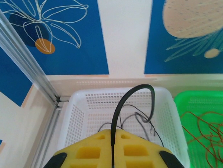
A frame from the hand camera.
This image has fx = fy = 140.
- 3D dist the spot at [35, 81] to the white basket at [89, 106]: 22.4 cm
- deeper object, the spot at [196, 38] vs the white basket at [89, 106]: the white basket at [89, 106]
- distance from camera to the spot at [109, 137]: 7.9 cm
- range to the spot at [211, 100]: 47.9 cm
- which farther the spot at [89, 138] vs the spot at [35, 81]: the spot at [35, 81]
